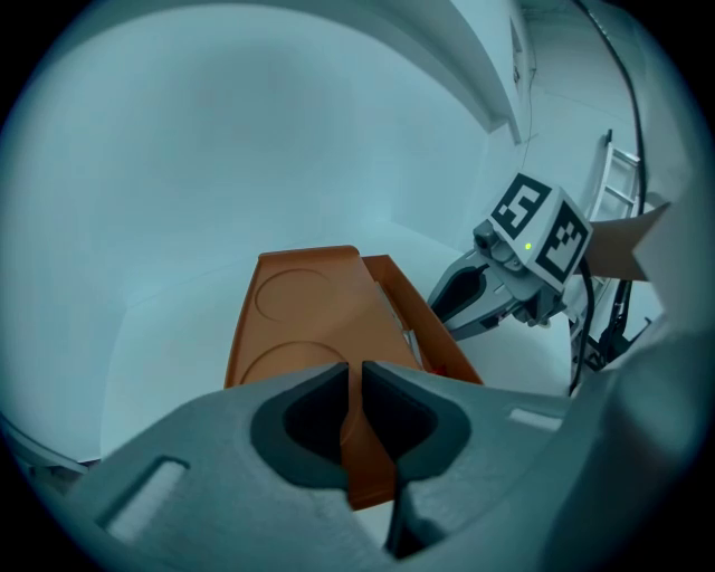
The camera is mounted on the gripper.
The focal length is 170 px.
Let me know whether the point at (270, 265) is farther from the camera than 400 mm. Nope
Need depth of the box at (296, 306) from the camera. 154 mm
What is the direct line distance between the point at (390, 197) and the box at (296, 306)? 517 mm
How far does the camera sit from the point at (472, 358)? 219 mm
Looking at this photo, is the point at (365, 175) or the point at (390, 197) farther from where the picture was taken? The point at (390, 197)
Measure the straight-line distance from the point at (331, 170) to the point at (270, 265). 307 mm
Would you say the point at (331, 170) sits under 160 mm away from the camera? Nope
